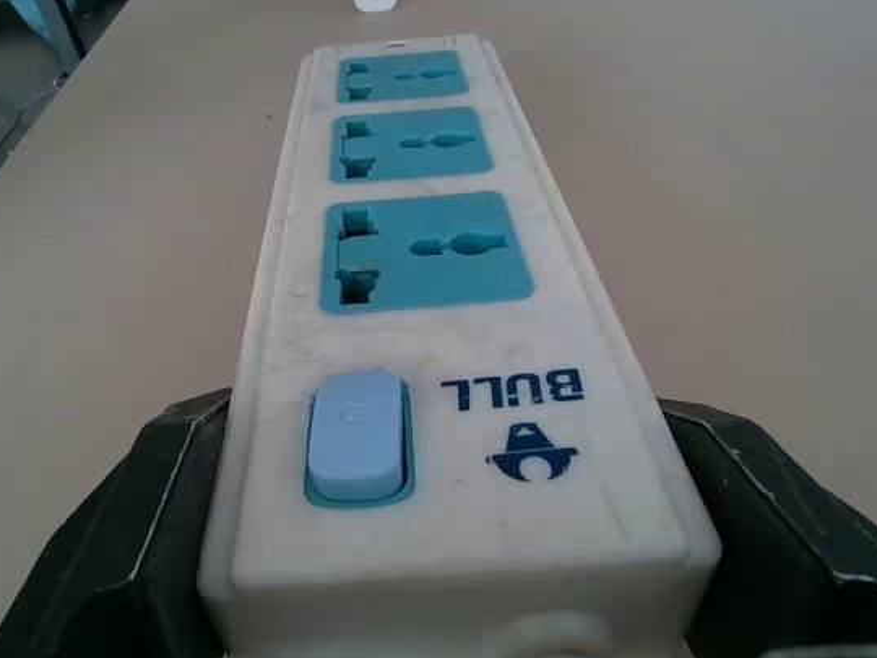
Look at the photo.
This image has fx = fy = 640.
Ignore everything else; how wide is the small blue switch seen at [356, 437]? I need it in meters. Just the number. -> 0.011
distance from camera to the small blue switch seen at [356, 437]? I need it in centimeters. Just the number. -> 7.4
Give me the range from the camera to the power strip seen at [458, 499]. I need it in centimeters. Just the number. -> 7.2
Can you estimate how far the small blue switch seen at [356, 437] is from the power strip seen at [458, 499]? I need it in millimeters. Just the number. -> 13
